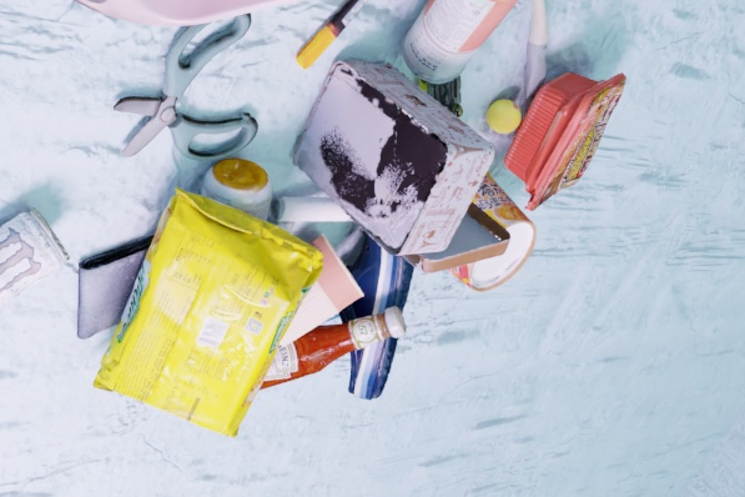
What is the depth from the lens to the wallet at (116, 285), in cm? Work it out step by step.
Edge pixels: (152, 235), (79, 337)
Physical span across the line of sight ~ 12.4 cm
Span in the image = sqrt((152 - 79)**2 + (337 - 235)**2) = 125 px
Focal length ~ 1150 px
Depth = focal length * physical span / span in the image = 1150 * 12.4 / 125 = 114.1 cm
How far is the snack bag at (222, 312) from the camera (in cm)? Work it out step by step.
Edge pixels: (256, 217), (171, 414)
Physical span across the line of sight ~ 20.5 cm
Span in the image = sqrt((256 - 171)**2 + (414 - 217)**2) = 215 px
Depth = focal length * physical span / span in the image = 1150 * 20.5 / 215 = 109.7 cm
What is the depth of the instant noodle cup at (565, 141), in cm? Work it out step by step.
Edge pixels: (585, 77), (526, 208)
Physical span across the line of sight ~ 17.3 cm
Span in the image = sqrt((585 - 526)**2 + (208 - 77)**2) = 144 px
Depth = focal length * physical span / span in the image = 1150 * 17.3 / 144 = 138.2 cm
